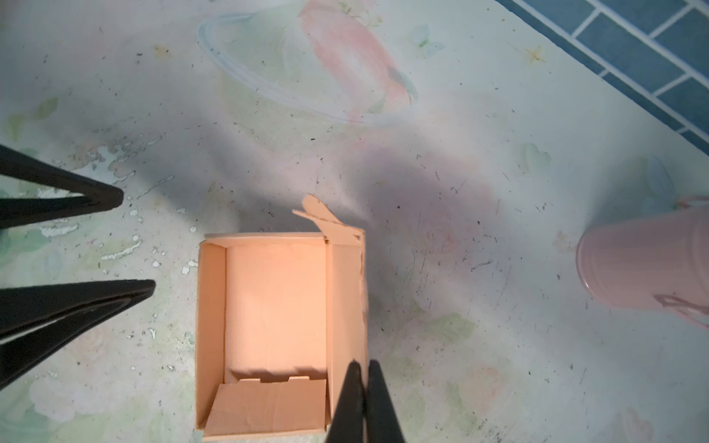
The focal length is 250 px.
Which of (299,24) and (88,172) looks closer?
(88,172)

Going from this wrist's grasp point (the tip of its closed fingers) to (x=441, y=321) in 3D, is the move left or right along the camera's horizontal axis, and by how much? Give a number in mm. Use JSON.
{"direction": "right", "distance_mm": 89}

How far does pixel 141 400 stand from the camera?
0.239 m

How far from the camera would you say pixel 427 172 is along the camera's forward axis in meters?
0.300

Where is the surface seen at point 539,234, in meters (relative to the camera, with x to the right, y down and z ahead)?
(0.213, 0.003, 0.298)

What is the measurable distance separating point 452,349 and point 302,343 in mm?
158

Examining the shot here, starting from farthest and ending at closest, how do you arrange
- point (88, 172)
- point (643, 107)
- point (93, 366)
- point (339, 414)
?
1. point (643, 107)
2. point (88, 172)
3. point (93, 366)
4. point (339, 414)

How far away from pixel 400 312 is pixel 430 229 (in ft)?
0.310

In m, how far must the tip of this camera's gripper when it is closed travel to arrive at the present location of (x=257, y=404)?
0.180

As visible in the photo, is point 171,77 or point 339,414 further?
point 171,77

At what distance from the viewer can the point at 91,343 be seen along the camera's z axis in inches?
9.60

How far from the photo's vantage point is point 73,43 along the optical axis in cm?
29.3

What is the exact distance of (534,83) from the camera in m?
0.331

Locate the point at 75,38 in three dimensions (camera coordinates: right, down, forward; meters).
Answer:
(-0.334, -0.212, 0.294)

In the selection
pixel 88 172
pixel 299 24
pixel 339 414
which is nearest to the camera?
pixel 339 414

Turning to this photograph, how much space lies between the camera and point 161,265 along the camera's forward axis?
260mm

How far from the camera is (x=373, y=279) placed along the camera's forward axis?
0.275m

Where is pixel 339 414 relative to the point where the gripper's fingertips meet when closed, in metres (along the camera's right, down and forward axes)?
(-0.005, -0.003, -0.025)

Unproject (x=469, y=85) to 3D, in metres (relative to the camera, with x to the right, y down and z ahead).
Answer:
(0.141, -0.177, 0.323)

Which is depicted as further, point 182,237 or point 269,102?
point 269,102

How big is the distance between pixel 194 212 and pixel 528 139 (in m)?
0.407

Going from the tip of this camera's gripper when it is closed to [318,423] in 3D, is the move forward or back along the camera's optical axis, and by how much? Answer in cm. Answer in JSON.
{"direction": "forward", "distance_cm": 11.6}

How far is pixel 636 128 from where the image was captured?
0.331 meters

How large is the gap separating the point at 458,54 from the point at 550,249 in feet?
0.849

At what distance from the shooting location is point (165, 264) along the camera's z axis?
260mm

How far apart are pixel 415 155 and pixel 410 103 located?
0.213ft

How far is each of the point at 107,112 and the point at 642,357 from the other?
2.170 ft
